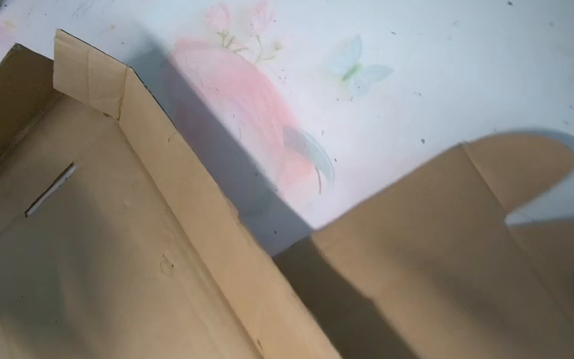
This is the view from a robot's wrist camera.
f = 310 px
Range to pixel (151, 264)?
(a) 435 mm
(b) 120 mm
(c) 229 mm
c
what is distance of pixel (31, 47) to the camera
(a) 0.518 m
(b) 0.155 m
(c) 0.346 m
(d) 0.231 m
c
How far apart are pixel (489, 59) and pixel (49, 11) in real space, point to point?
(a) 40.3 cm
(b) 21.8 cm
a
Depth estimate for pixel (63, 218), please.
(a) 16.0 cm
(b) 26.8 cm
b
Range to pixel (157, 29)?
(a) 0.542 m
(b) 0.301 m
b
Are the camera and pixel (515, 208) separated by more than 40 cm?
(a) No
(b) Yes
a
